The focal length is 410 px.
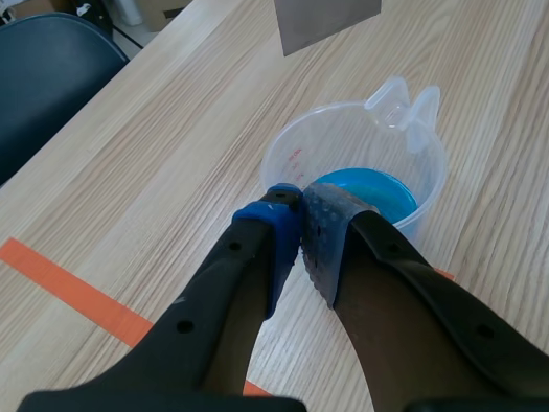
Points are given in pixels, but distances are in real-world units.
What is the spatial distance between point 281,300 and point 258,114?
0.185m

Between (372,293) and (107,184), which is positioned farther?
(107,184)

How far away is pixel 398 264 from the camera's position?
0.085 meters

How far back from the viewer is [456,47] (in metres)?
0.382

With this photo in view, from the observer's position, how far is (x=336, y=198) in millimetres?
116

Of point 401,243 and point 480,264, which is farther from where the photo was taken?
point 480,264

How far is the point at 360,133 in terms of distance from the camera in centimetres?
25.3

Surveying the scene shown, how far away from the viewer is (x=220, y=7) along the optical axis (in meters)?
0.513

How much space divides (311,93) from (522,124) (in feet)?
0.570

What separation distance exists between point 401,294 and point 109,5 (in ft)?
7.638

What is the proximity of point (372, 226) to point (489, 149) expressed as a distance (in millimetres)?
252

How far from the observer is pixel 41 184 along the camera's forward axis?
38.0 centimetres

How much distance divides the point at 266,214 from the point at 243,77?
33.9 centimetres

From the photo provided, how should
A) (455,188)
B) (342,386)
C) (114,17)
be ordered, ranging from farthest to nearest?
1. (114,17)
2. (455,188)
3. (342,386)

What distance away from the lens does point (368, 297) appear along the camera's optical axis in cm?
9.6

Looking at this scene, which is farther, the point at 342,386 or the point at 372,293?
the point at 342,386

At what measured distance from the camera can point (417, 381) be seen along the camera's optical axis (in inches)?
3.07

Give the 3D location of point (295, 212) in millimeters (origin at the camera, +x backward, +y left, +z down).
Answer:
(-122, -6, 2)

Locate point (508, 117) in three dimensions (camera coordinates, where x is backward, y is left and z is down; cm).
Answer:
(-32.1, -18.1, -6.8)

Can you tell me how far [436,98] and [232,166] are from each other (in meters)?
0.169

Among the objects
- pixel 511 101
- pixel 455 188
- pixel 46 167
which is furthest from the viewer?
pixel 46 167

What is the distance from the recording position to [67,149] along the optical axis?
40.5cm

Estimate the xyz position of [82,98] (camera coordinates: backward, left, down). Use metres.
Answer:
(-0.489, 0.233, -0.130)
